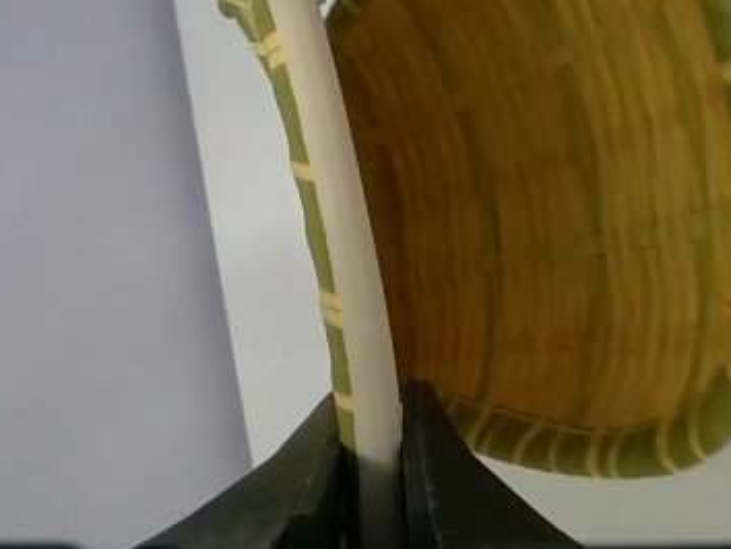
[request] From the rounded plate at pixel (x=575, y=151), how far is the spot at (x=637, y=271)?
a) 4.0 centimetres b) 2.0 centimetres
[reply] a) 4.0 centimetres
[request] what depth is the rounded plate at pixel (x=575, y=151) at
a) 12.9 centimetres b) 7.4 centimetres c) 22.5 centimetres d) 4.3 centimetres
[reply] c) 22.5 centimetres
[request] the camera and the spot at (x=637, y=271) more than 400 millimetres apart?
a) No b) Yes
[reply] a) No
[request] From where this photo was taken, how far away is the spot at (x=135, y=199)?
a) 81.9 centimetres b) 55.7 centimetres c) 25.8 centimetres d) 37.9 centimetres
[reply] b) 55.7 centimetres
